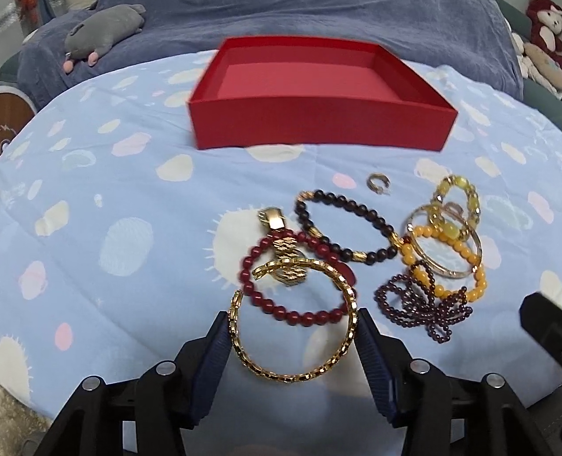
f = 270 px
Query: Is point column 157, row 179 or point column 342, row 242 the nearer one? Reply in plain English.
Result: Depth-wise, of point column 157, row 179 and point column 342, row 242, the nearer is point column 342, row 242.
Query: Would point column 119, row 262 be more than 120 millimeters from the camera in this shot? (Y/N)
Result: Y
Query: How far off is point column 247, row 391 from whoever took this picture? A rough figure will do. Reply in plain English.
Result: In camera coordinates, point column 247, row 391 has a depth of 115 millimeters.
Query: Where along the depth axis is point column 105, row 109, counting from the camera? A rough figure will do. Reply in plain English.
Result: The distance between the lens and point column 105, row 109 is 309 millimeters.
